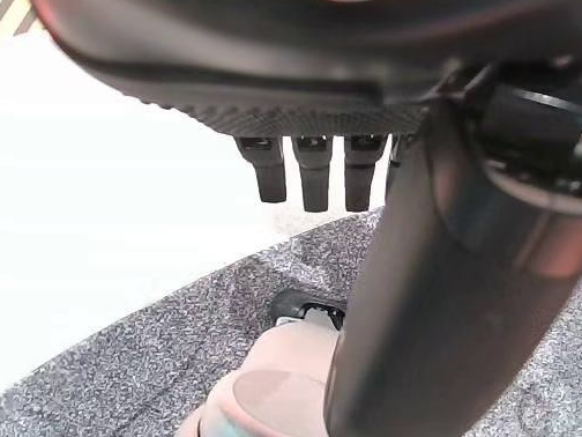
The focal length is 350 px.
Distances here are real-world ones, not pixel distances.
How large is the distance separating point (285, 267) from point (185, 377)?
0.20m

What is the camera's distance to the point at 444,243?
5.9 cm

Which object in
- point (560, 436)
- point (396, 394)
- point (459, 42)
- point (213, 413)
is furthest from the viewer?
point (560, 436)

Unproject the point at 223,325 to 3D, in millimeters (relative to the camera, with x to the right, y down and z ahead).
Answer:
(-91, 147, 488)

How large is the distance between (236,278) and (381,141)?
0.39m

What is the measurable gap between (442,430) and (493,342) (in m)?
0.03

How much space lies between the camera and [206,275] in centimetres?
49.9

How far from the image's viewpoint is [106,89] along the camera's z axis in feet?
1.80

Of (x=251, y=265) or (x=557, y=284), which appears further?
(x=251, y=265)

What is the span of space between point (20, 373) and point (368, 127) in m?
0.59

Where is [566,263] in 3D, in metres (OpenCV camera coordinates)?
(0.046, 0.007, 0.053)

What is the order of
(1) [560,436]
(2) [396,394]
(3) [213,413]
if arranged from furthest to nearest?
(1) [560,436] > (3) [213,413] > (2) [396,394]

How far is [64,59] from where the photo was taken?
55.8 cm

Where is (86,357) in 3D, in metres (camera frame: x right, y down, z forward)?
(-0.266, 0.183, 0.483)

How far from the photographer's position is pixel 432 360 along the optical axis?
7.0 cm

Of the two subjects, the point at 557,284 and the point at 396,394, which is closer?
the point at 557,284

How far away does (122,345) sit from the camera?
0.48 meters

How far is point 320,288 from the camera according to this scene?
493 mm

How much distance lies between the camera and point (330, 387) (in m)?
0.10

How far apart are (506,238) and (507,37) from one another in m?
0.03

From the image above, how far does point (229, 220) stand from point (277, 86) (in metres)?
0.46

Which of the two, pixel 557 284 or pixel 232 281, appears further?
pixel 232 281

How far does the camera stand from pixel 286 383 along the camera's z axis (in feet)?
0.58
